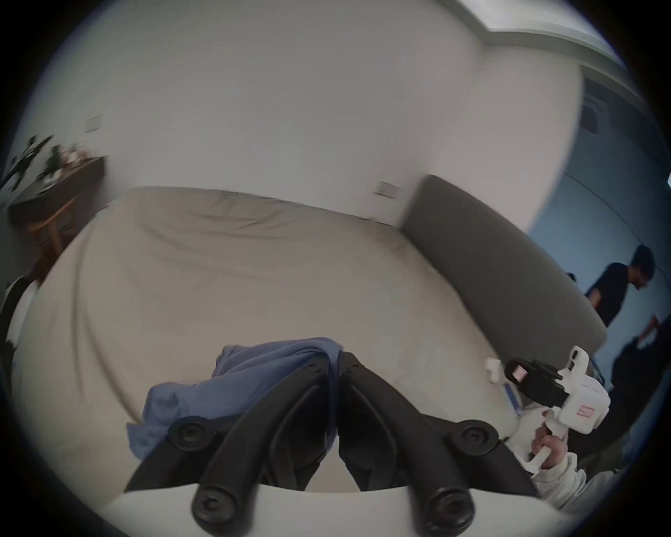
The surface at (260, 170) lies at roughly 1.003 metres from the camera.
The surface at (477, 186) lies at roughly 0.914 metres from the camera.
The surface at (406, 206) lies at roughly 1.408 metres from the camera.
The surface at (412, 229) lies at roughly 1.360 metres from the camera.
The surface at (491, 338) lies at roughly 0.735 metres from the camera.
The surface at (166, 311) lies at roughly 0.408 metres from the camera.
